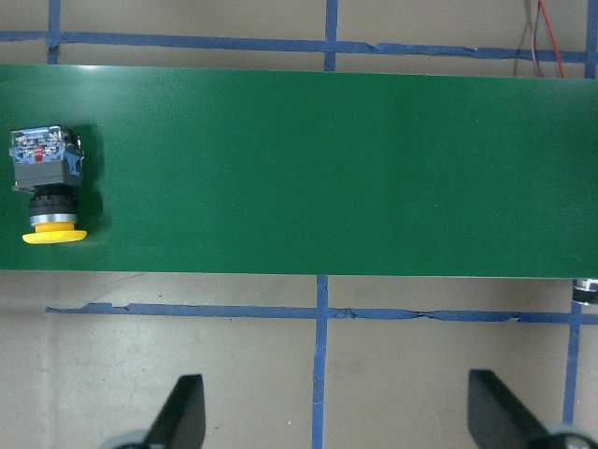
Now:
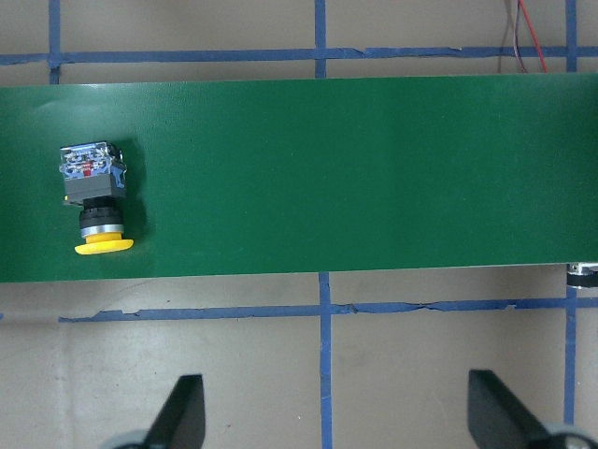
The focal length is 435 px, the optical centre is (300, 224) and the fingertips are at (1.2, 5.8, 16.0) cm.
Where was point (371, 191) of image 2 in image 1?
[371, 193]
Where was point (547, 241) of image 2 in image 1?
[550, 255]
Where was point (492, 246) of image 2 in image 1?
[493, 257]
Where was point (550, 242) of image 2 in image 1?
[554, 256]
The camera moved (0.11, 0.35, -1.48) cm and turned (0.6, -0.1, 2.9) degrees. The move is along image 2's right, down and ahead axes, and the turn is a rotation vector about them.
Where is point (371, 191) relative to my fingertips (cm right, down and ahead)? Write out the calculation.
Match in image 1: (371, 193)
Lens distortion: small
With the camera's turn undone = (371, 193) rotated by (-0.6, 0.1, -2.9) degrees = (370, 194)
Parallax in y = 194 - 191 = 3 px, too small to triangulate
Depth by eye ≈ 34.1 cm
Right of the camera = (x - centre x) × depth / focal length = (371 - 300) × 34.1 / 435 = 5.6 cm
Down from the camera = (y - centre y) × depth / focal length = (191 - 224) × 34.1 / 435 = -2.6 cm
Offset = (right, down, depth) - fingertips = (5.6, -2.6, 34.1) - (1.2, 5.8, 16.0) = (4.4, -8.4, 18.1) cm
If I closed now, would that point be between the fingertips? no
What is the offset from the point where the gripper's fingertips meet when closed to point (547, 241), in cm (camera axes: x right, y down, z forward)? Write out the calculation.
Match in image 1: (550, 255)
Lens distortion: small
With the camera's turn undone = (550, 255) rotated by (-0.6, 0.1, -2.9) degrees = (553, 247)
Parallax in x = 553 - 547 = 6 px, too small to triangulate
Depth by eye ≈ 34.2 cm
Right of the camera = (x - centre x) × depth / focal length = (547 - 300) × 34.2 / 435 = 19.4 cm
Down from the camera = (y - centre y) × depth / focal length = (241 - 224) × 34.2 / 435 = 1.3 cm
Offset = (right, down, depth) - fingertips = (19.4, 1.3, 34.2) - (1.2, 5.8, 16.0) = (18.2, -4.5, 18.2) cm
If I closed now, would that point be between the fingertips? no
